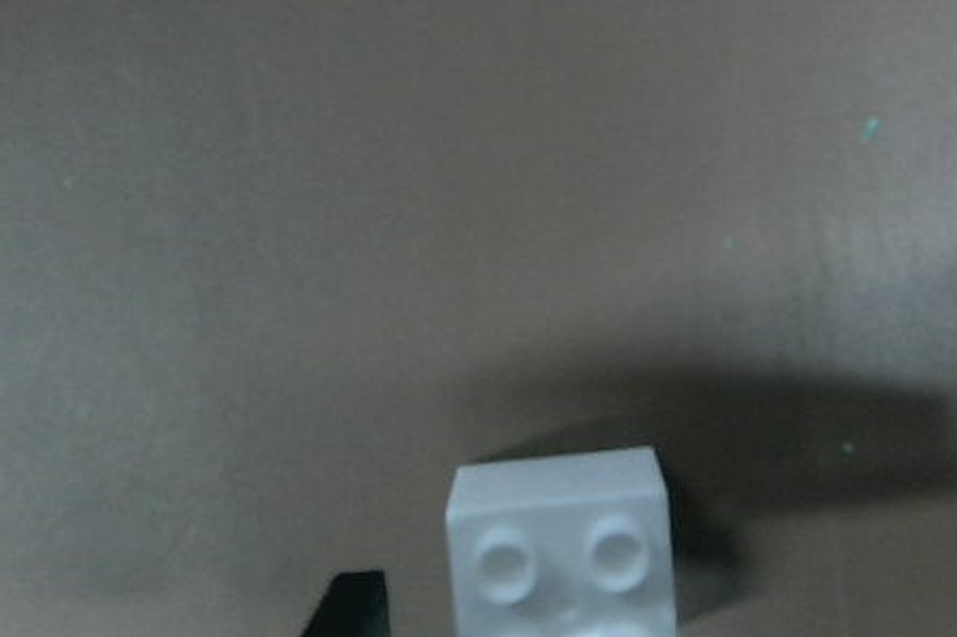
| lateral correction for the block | left |
